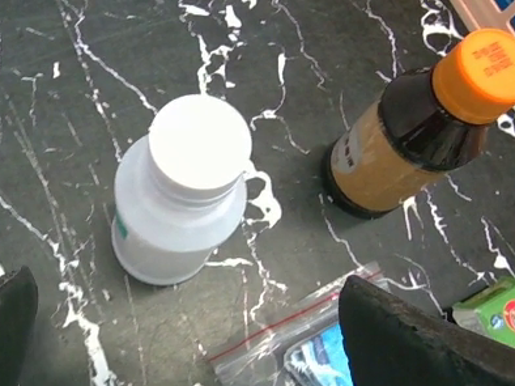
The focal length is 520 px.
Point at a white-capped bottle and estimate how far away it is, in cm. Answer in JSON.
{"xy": [181, 187], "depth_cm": 14.1}
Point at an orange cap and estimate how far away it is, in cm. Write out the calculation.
Position in the image: (485, 76)
Edge pixels: (457, 47), (512, 106)
Span in the image = sqrt((512 - 457)^2 + (106 - 47)^2) = 81 px
True span: about 2.7 cm
Depth = focal length * true span / span in the image = 520 * 2.7 / 81 = 17.3 cm
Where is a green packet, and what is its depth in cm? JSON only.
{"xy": [503, 312], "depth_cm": 22.8}
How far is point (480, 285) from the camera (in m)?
0.254
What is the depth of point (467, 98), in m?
0.171
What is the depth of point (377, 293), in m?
0.129
